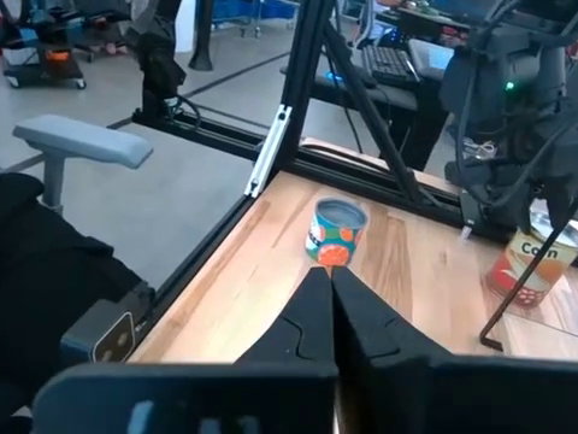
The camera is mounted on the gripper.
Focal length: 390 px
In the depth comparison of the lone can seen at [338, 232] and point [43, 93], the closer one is the lone can seen at [338, 232].
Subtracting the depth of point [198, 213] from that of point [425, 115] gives -0.926m.
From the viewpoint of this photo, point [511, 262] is 0.484m away.
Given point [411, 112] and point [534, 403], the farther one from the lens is point [411, 112].
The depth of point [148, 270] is 1.525m.
